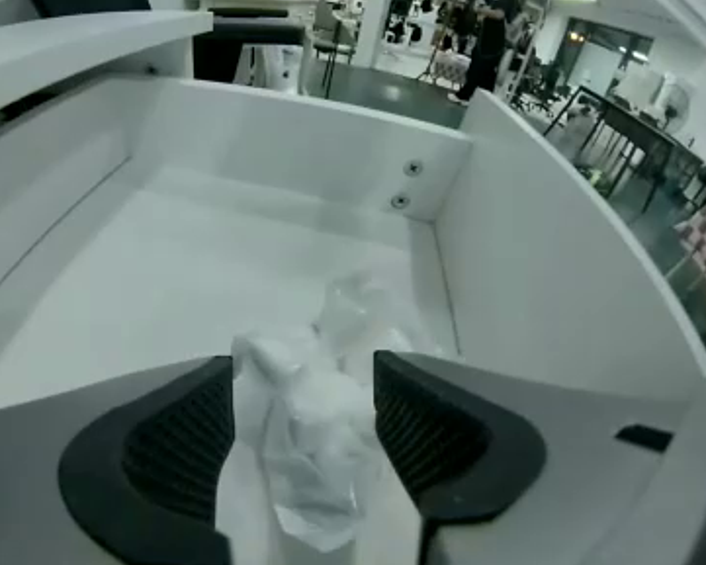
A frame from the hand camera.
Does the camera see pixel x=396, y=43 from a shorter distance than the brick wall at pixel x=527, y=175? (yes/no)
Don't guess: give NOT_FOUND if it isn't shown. NOT_FOUND
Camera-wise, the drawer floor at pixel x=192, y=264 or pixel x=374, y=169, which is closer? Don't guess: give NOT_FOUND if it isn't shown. drawer floor at pixel x=192, y=264
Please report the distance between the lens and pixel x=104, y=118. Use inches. 6.0
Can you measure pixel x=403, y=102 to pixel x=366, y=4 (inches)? 54.7
